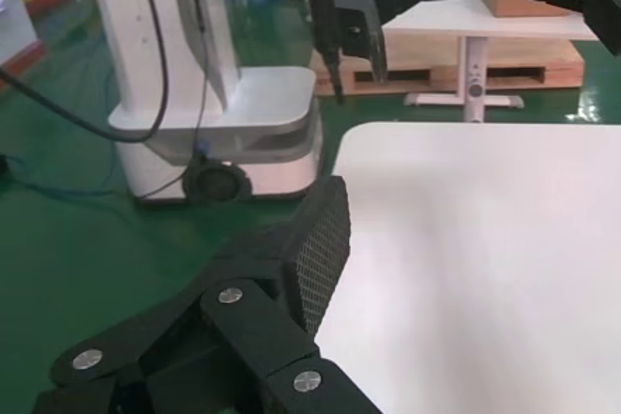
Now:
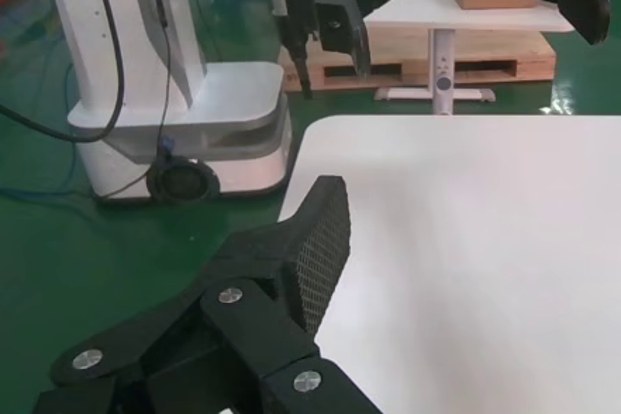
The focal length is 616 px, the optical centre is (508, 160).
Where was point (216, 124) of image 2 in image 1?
[250, 128]
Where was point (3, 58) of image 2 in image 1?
[46, 60]
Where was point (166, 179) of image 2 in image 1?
[201, 181]
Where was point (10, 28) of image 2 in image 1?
[54, 32]
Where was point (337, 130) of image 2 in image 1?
[371, 136]
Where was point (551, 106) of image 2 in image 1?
[577, 113]
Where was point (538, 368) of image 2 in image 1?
[567, 377]
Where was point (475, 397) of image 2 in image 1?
[504, 405]
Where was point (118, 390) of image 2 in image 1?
on the gripper
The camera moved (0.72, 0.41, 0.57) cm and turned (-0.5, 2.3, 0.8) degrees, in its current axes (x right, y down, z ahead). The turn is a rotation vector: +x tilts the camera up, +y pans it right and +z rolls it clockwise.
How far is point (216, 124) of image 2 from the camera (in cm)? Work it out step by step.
Match in image 1: (250, 128)
Lens distortion: small
Corrected for the turn = (250, 128) rotated by (0.5, -2.3, -0.8) degrees = (220, 126)
Disparity in x = 220 - 216 = 4 px, too small to triangulate
Depth ≈ 171.6 cm
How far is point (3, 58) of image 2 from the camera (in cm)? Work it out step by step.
Match in image 1: (46, 60)
Lens distortion: too large to triangulate
Depth ≈ 258.4 cm
